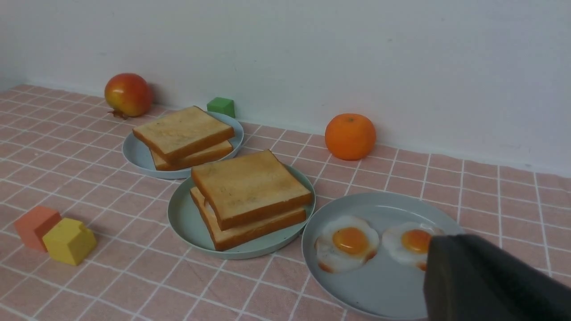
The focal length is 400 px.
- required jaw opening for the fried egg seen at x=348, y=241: 7.7 cm.
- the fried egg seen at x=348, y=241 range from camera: 46.2 cm.
